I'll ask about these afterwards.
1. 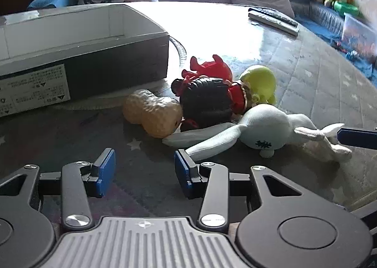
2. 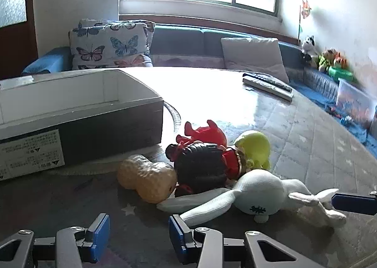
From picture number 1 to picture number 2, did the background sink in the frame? Yes
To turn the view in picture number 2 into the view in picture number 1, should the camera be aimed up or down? Down
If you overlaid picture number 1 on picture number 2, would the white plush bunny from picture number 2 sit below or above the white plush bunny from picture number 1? Below
